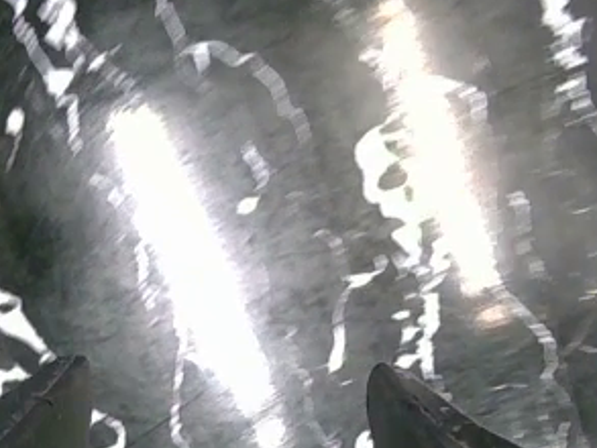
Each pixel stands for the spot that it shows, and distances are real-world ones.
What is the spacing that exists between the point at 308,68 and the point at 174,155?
62mm

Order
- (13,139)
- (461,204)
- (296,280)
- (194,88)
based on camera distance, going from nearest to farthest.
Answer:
(13,139), (194,88), (296,280), (461,204)

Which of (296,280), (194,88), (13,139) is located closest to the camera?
(13,139)

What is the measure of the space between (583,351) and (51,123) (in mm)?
258

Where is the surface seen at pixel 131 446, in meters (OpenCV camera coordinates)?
(-0.065, 0.087, 0.299)

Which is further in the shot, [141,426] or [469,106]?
[469,106]

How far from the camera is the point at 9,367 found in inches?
10.96

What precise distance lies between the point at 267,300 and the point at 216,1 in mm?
114

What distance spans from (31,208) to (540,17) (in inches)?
8.67

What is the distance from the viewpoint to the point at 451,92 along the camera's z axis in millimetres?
331

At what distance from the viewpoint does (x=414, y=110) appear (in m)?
0.327

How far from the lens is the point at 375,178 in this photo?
32.4 cm

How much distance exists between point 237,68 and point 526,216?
0.473ft

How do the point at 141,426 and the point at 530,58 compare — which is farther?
the point at 530,58

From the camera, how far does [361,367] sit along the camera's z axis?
332 mm

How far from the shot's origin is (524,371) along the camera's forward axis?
1.192 feet

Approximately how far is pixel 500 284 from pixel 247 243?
118 millimetres

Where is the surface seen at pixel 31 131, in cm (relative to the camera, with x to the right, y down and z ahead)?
(-9.3, -3.2, 27.2)

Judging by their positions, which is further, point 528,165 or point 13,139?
point 528,165

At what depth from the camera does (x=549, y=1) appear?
343 millimetres

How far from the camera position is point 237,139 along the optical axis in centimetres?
30.0

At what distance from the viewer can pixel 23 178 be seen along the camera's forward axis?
0.273 metres

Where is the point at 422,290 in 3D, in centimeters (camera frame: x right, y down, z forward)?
(5.2, 2.8, 33.8)
